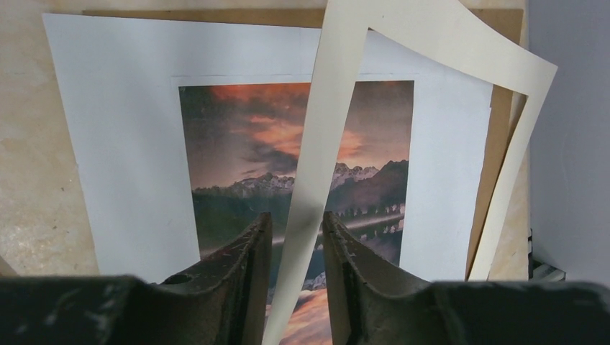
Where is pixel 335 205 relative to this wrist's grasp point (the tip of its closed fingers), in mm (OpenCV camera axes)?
(32, 8, 137)

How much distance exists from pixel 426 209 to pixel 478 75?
0.475ft

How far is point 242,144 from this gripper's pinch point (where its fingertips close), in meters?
0.112

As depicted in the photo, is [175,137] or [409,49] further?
[409,49]

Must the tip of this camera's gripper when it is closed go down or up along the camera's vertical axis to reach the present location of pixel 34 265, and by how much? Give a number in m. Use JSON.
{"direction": "down", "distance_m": 0.043}

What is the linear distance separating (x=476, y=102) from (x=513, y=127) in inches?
2.82

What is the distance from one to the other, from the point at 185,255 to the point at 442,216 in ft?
0.874

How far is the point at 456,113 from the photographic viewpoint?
31.0 cm

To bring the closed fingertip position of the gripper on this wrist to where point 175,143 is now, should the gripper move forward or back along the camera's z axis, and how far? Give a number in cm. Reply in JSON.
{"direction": "forward", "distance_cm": 7.6}

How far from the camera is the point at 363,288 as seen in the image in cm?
6.5

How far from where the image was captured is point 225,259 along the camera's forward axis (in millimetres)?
88

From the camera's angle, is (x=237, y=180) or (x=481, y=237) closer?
(x=237, y=180)

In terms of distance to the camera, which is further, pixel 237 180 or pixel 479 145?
pixel 479 145

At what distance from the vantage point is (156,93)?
0.698 ft

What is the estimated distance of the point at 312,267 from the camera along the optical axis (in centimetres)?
29.6

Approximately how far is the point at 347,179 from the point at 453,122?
128 millimetres

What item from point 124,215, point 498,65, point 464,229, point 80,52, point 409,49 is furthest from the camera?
point 464,229

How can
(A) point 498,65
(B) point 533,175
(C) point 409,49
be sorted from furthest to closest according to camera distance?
(B) point 533,175, (A) point 498,65, (C) point 409,49

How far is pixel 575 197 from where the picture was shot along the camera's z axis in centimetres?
40.0

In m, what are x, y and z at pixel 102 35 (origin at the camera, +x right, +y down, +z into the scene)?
(-0.128, -0.088, 0.194)

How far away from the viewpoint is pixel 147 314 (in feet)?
0.111

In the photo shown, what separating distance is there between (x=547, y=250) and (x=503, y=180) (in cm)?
20.4

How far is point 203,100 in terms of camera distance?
0.734ft

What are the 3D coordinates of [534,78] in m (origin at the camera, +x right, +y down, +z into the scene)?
(0.253, -0.106, 0.339)

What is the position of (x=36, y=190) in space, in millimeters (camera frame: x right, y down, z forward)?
(-179, 10, 204)

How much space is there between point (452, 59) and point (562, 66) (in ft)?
0.533

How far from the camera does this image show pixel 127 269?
0.782 feet
